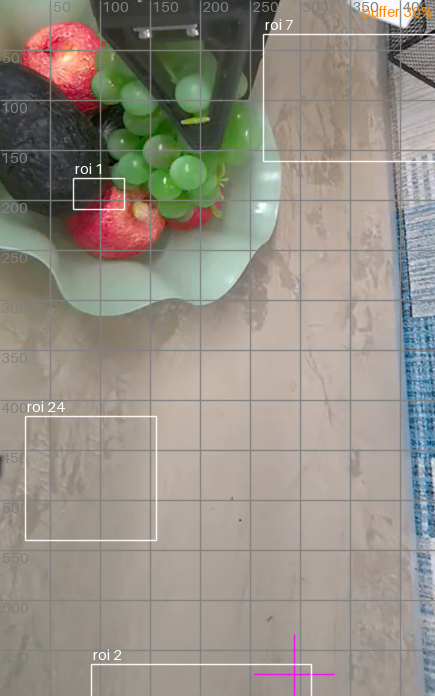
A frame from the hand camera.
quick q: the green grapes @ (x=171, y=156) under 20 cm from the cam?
Nope
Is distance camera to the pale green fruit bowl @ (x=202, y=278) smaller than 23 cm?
Nope
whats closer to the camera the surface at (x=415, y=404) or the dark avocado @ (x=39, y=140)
dark avocado @ (x=39, y=140)
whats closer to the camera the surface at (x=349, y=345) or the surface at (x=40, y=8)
surface at (x=40, y=8)
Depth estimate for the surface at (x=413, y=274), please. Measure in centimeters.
59.1
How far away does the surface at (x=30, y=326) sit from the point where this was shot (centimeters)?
33.4
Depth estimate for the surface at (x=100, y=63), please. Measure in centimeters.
27.4
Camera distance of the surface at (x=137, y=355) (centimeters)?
37.6
